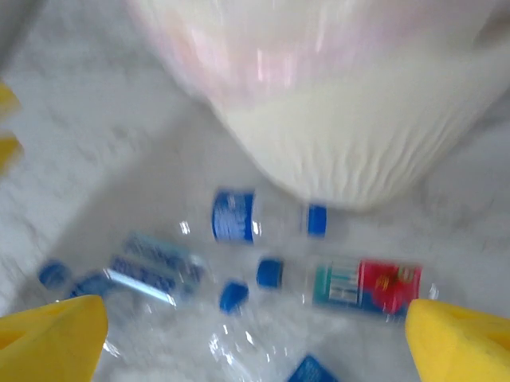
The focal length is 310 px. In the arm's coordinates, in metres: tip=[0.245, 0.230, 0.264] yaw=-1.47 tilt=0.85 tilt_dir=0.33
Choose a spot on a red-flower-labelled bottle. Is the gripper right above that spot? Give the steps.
Red-flower-labelled bottle: pixel (363, 284)
Going straight down, the gripper lands at: (316, 319)
Gap right in the picture ~ 0.045 m
Gap up in the picture ~ 0.029 m
Picture right, in the arm's axes = (cos(yaw), sin(yaw)) = (cos(-1.47), sin(-1.47)) = (0.101, -0.995)
Picture up, in the arm's axes = (-sin(yaw), cos(yaw)) = (0.995, 0.101)
Move = gap right * picture right + gap up * picture up = 0.045 * (0.101, -0.995) + 0.029 * (0.995, 0.101) = (0.033, -0.042) m
Target = tip + move = (0.245, 0.230) + (0.033, -0.042) = (0.278, 0.188) m
Distance to move = sqrt(0.033**2 + (-0.042)**2) = 0.053 m
Lined up (within 0.02 m)? 0.053 >= 0.02, so no
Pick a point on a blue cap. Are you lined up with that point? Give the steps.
Blue cap: pixel (269, 267)
Going straight down, the gripper lands at: (316, 319)
Gap right in the picture ~ -0.039 m
Gap up in the picture ~ 0.047 m
Picture right, in the arm's axes = (cos(yaw), sin(yaw)) = (cos(-1.47), sin(-1.47)) = (0.101, -0.995)
Picture up, in the arm's axes = (-sin(yaw), cos(yaw)) = (0.995, 0.101)
Move = gap right * picture right + gap up * picture up = -0.039 * (0.101, -0.995) + 0.047 * (0.995, 0.101) = (0.043, 0.044) m
Target = tip + move = (0.245, 0.230) + (0.043, 0.044) = (0.288, 0.274) m
Distance to move = sqrt(0.043**2 + 0.044**2) = 0.062 m
Lined up (within 0.02 m)? 0.062 >= 0.02, so no
